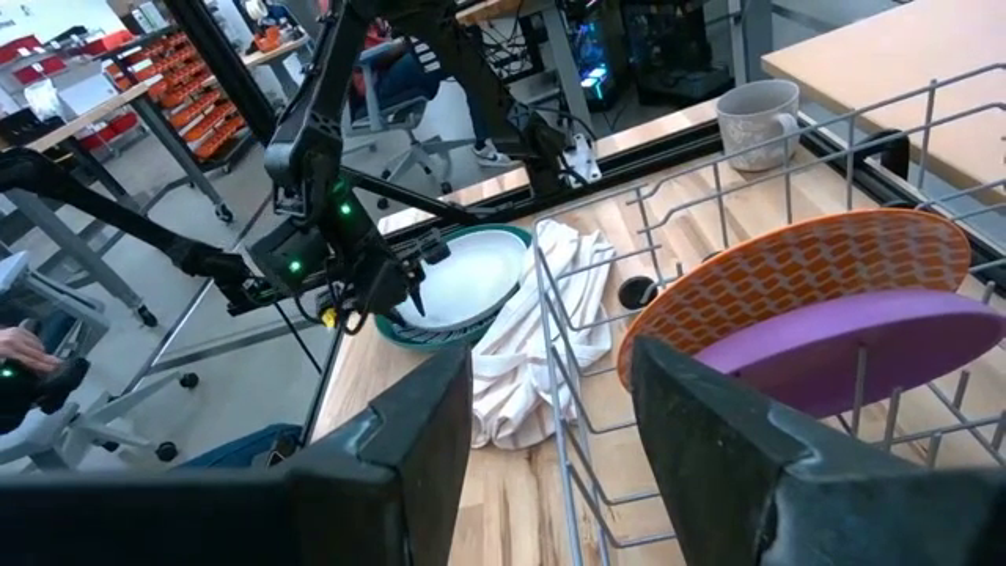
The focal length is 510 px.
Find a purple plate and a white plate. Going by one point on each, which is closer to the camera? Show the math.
Purple plate: at (923, 330), depth ≈ 23.5 cm
White plate: at (469, 283), depth ≈ 70.0 cm
Comparison: 23.5 < 70.0
Closer to the camera: purple plate
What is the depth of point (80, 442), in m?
2.023
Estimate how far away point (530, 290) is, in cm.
60.7
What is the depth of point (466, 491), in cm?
49.3
